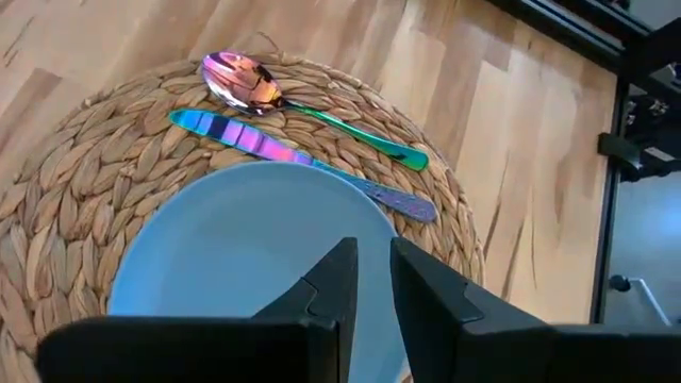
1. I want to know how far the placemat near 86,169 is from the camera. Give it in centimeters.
24.1
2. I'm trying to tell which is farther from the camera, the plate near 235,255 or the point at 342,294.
plate near 235,255
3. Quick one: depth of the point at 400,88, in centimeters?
33.8
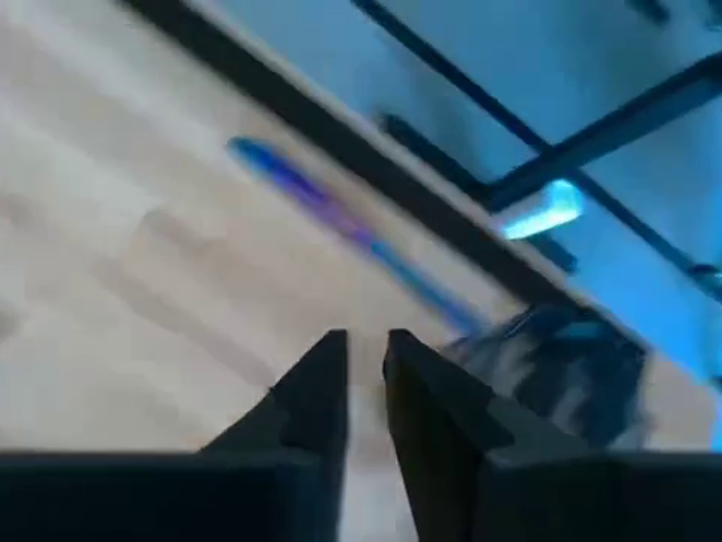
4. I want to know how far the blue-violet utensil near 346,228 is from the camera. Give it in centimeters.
31.4
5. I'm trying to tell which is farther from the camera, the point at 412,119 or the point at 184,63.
point at 412,119
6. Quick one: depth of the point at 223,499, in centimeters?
3.3
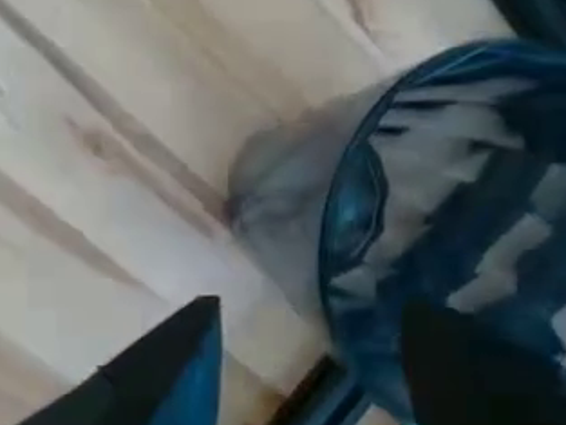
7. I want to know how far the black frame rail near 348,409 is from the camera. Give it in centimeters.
23.9
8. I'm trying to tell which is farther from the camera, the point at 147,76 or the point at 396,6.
point at 396,6
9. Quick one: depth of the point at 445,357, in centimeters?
8.7
